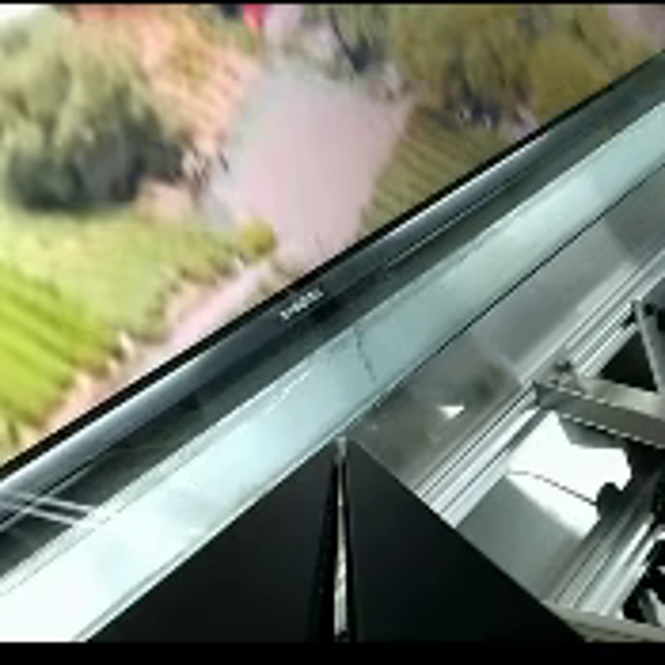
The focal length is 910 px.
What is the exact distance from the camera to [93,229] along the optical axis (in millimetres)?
343

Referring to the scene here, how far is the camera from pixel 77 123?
343mm

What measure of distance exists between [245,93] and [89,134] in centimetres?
8.2

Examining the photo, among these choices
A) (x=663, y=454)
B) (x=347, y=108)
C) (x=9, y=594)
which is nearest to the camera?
(x=9, y=594)

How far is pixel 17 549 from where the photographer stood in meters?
0.32

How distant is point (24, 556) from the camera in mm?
321

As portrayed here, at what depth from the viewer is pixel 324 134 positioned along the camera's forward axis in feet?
1.43

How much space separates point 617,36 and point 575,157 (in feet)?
0.35

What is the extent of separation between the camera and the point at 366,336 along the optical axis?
444 millimetres

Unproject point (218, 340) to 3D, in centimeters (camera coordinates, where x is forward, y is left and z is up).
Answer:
(39.3, 4.9, -0.3)

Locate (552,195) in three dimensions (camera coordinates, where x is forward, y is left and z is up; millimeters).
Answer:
(564, -136, 85)

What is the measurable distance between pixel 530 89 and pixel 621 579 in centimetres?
31.2

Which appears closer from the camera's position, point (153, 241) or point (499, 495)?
point (153, 241)

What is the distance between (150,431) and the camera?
0.36 metres

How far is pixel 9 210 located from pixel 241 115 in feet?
0.39

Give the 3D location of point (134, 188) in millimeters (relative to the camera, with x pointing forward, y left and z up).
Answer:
(360, 78, 57)

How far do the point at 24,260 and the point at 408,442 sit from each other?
217 millimetres

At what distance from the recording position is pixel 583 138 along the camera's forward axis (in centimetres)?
59.7

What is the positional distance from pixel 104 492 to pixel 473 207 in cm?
27.5

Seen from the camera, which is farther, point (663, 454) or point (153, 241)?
point (663, 454)

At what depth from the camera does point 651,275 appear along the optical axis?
0.62 metres

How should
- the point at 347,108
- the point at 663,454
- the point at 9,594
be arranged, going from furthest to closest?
the point at 663,454
the point at 347,108
the point at 9,594
